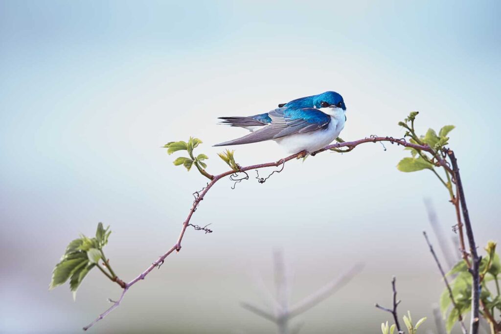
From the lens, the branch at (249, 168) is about 59.0 cm away.
